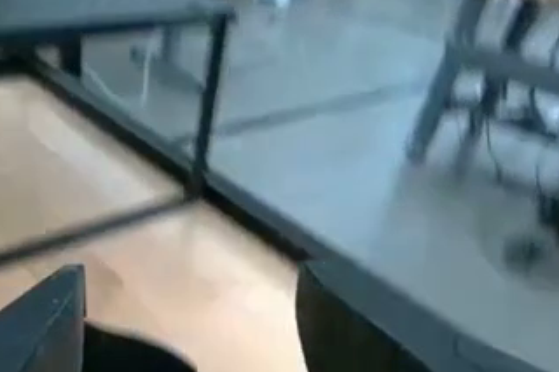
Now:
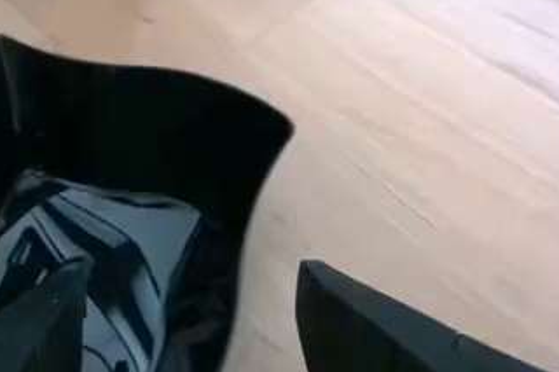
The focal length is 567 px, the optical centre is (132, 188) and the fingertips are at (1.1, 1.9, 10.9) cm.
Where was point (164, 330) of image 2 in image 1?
out of view
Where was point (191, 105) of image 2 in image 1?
[140, 350]
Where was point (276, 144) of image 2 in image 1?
out of view
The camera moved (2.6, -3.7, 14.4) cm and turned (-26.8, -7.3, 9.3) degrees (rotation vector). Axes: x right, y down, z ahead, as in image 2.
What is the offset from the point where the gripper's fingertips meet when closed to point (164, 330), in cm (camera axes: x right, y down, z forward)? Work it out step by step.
In image 1: out of view, so can't triangulate
Depth by eye ≈ 13.4 cm
Right of the camera = (x − centre x) × depth ÷ focal length = (164 − 132) × 13.4 ÷ 567 = 0.8 cm
Down from the camera = (y − centre y) × depth ÷ focal length = (330 − 188) × 13.4 ÷ 567 = 3.4 cm
From the fingertips = (right, down, depth) − fingertips = (0.8, 3.4, 13.4) − (1.1, 1.9, 10.9) = (-0.3, 1.5, 2.5) cm
Between the fingers? no
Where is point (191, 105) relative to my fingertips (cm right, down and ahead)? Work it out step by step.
In image 1: (140, 350)
Lens distortion: small
With the camera's turn undone = (140, 350) rotated by (26.8, 7.3, -9.3) degrees = (217, 71)
Disparity in y = 71 − 105 = -34 px
Pixels from centre = 71 − 188 = -117 px
Depth = (focal length × move down − pixels from centre × move ahead) ÷ disparity = (567 × (-3.7) − (-117) × 14.4) ÷ (-34) = (-2097.9 − (-1684.8)) ÷ (-34) = -413.1 ÷ (-34) = 12.2 cm
Right of the camera = (x − centre x) × depth ÷ focal length = (191 − 132) × 12.2 ÷ 567 = 1.3 cm
Down from the camera = (y − centre y) × depth ÷ focal length = (105 − 188) × 12.2 ÷ 567 = -1.8 cm
From the fingertips = (right, down, depth) − fingertips = (1.3, -1.8, 12.2) − (1.1, 1.9, 10.9) = (0.2, -3.7, 1.3) cm
Between the fingers? no
